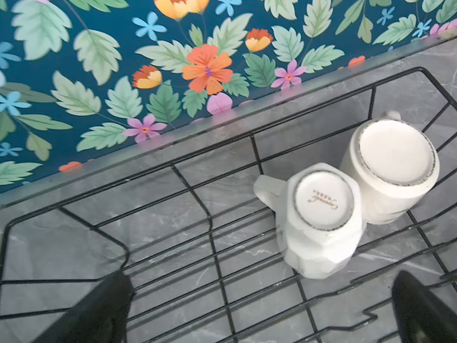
Along where the gripper points, the separation between its tips and the white cup at (390, 157) is 6.0 inches.
Horizontally, the white mug at (315, 203) is offset from the gripper to the right.
With respect to the fingers, the dish rack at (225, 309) is located on the left.
In this image, the white cup at (390, 157) sits on the gripper's right.
In the end effector frame, the vertical misalignment between the approach axis and the dish rack is 8.1 inches down.
